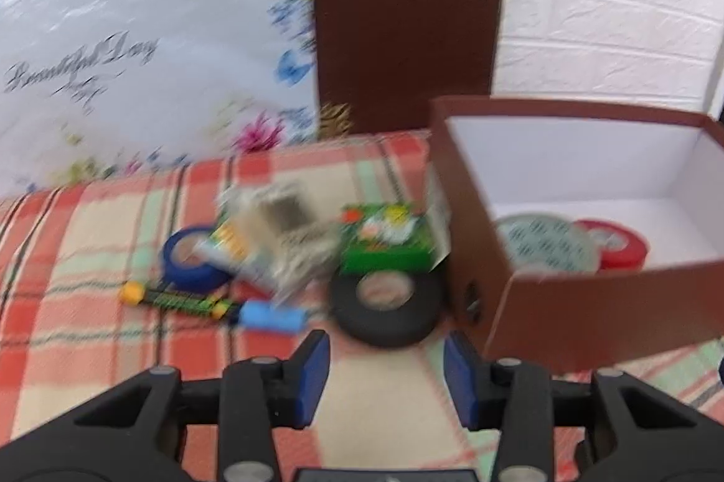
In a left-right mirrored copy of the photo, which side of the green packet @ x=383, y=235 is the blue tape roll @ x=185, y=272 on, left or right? right
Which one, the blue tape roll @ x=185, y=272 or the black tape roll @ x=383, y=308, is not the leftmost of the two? the black tape roll
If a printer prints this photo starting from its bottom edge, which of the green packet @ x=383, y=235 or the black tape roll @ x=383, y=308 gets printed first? the black tape roll
